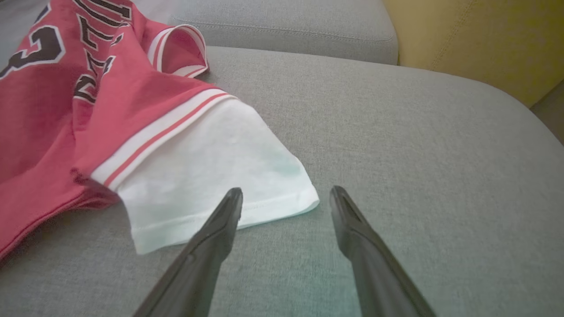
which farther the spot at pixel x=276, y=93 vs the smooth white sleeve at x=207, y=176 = spot at pixel x=276, y=93
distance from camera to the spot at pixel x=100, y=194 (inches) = 6
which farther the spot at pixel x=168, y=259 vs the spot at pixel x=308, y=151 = spot at pixel x=308, y=151
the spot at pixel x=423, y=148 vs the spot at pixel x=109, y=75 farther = spot at pixel x=423, y=148
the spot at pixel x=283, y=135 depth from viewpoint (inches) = 8
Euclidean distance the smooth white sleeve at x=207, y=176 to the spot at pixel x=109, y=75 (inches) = 5
